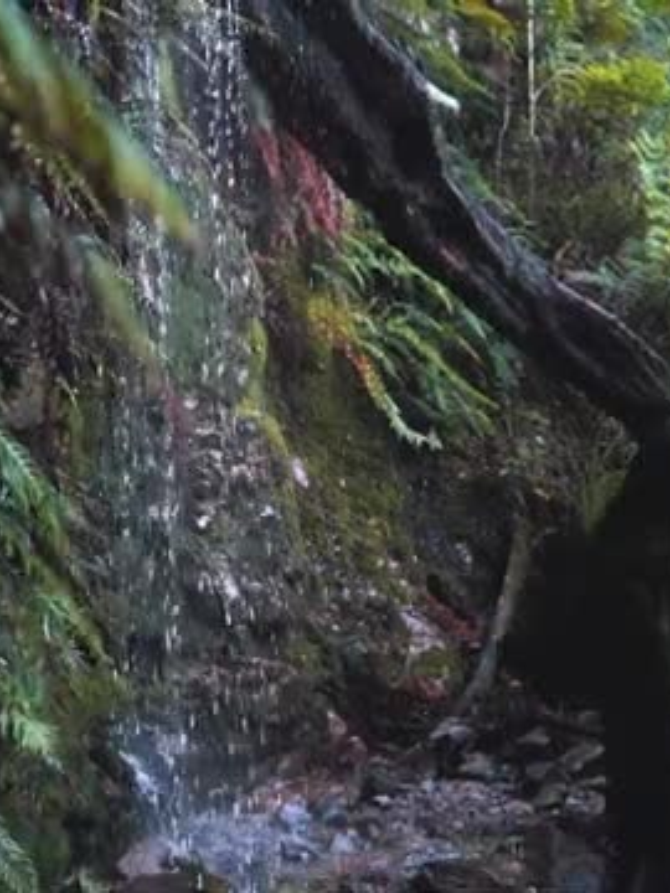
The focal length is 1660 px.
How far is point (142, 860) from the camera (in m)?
3.25
